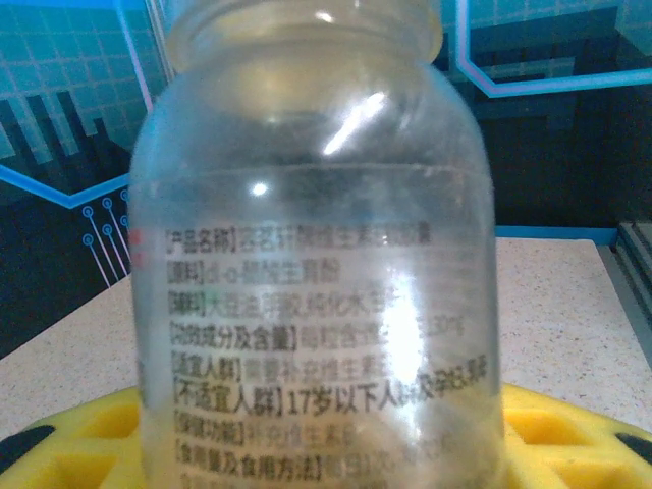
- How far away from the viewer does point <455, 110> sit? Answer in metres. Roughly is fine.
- 0.06 metres
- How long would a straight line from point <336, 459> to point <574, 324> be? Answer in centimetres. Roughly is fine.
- 44 centimetres
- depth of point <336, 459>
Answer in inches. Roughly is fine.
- 2 inches
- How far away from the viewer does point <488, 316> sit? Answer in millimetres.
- 61 millimetres
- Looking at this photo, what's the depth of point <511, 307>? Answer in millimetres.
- 449 millimetres
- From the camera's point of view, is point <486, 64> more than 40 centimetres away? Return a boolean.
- true
